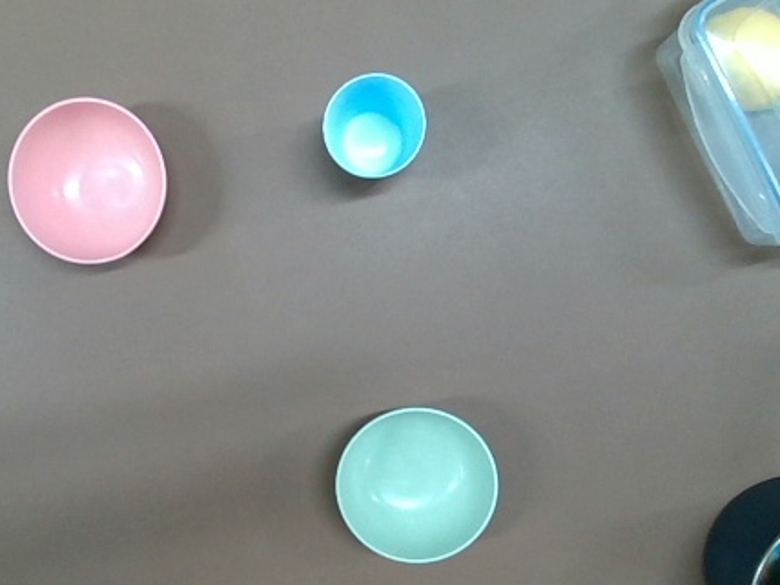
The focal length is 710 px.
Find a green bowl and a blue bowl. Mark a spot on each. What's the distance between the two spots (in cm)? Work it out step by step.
Green bowl: at (420, 471), depth ≈ 63.7 cm
Blue bowl: at (374, 119), depth ≈ 59.7 cm
Difference in the image plane ≈ 30.8 cm
Depth difference = 63.7 - 59.7 = 4.0 cm
Total distance = √(difference in the image plane² + depth difference²) = √(30.8² + 4.0²) = 31.1 cm
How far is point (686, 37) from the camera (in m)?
0.512
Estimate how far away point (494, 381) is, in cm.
62.6
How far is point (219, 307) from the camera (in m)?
0.637
